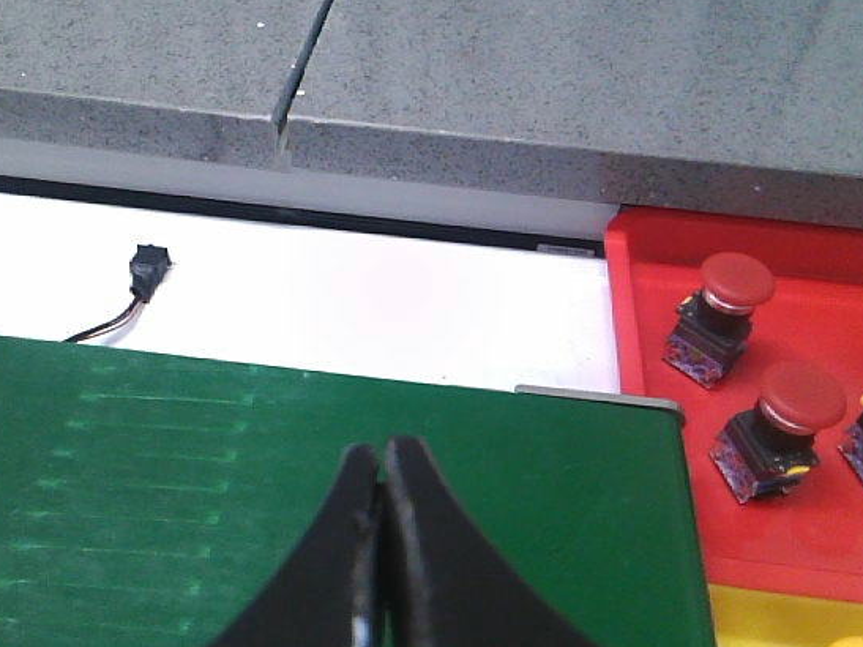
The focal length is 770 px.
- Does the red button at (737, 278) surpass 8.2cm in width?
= nope
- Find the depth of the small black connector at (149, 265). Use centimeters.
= 49.0
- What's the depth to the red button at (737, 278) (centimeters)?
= 40.2
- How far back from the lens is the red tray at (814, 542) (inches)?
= 15.1
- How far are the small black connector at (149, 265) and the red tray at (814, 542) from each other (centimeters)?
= 40.2
